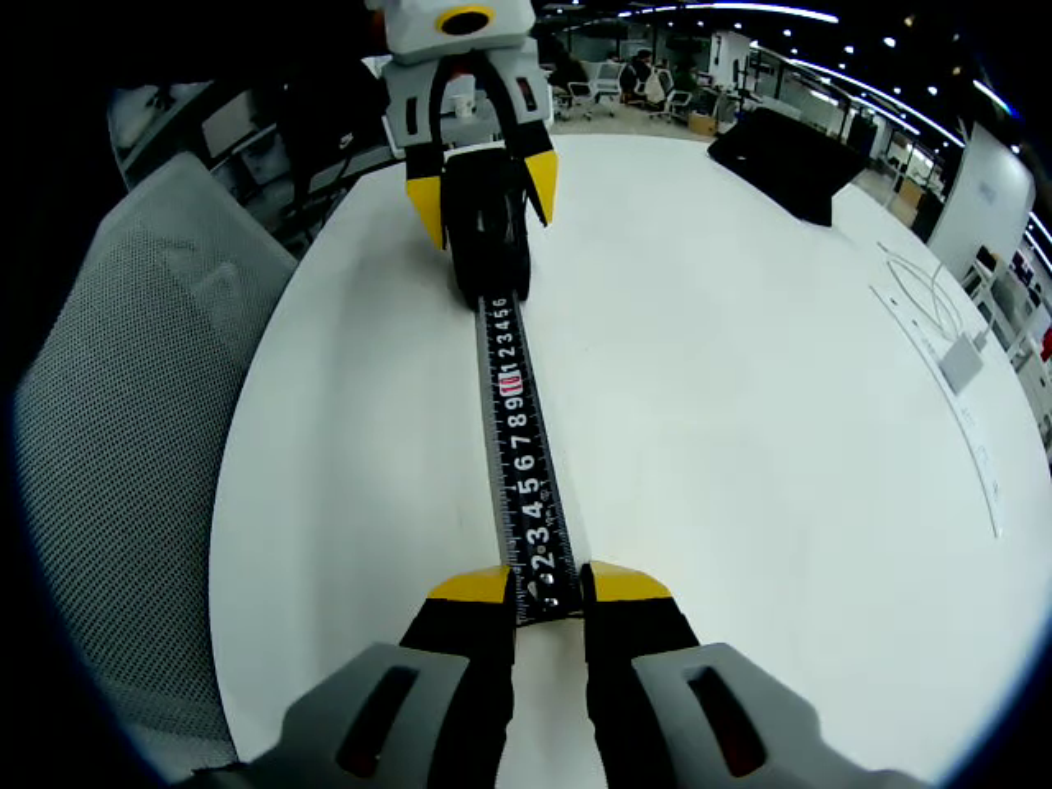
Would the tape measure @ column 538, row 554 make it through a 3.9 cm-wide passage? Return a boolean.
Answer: true
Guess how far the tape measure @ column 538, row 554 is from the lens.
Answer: 12.0 cm
